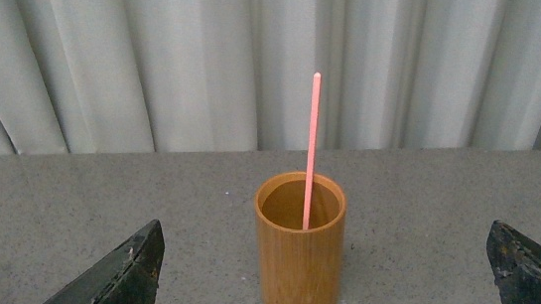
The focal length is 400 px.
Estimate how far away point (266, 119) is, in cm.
65.9
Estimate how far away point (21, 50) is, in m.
0.550
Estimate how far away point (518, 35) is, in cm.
60.3
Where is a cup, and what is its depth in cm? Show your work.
Pixel: (299, 260)
Opposite edges: (258, 249), (341, 249)
Apparent size = 341 - 258 = 83 px
Physical size ≈ 7.2 cm
Distance from the camera = focal length · physical size / apparent size = 400 · 7.2 / 83 = 34.7 cm
